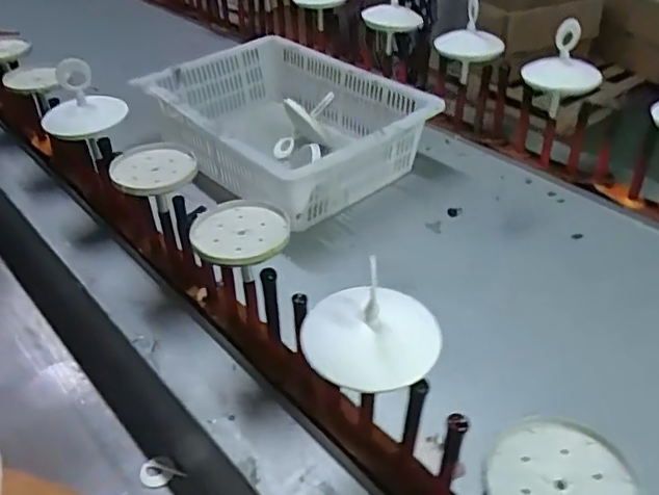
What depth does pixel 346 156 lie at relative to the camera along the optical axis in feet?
3.242

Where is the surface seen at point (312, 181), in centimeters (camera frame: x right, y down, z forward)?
(-2.5, -9.8, 91.9)

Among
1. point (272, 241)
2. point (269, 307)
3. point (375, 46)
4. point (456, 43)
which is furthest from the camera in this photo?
point (375, 46)

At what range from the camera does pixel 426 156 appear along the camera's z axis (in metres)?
1.170

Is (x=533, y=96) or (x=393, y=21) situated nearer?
(x=533, y=96)

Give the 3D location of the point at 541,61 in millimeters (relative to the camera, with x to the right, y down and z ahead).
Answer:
(352, -309, 1031)

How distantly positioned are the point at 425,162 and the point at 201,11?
0.897 m

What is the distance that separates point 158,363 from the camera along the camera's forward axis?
0.783m

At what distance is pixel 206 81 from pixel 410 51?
0.849m

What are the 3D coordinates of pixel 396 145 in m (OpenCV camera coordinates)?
(0.115, -0.176, 1.062)

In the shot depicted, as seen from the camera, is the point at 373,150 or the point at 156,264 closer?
the point at 156,264

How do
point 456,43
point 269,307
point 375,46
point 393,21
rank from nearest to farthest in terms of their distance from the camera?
point 269,307
point 456,43
point 393,21
point 375,46

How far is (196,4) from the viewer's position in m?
1.692

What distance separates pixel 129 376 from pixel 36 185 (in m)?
0.406

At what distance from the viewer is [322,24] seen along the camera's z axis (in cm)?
145.4

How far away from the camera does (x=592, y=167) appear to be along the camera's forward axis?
1094 millimetres

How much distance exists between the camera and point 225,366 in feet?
2.532

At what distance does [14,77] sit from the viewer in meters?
1.008

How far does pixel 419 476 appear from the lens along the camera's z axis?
2.069 ft

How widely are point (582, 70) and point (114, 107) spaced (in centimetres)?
73.1

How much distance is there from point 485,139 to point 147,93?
64.8 cm

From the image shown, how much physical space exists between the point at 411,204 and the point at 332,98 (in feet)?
0.949
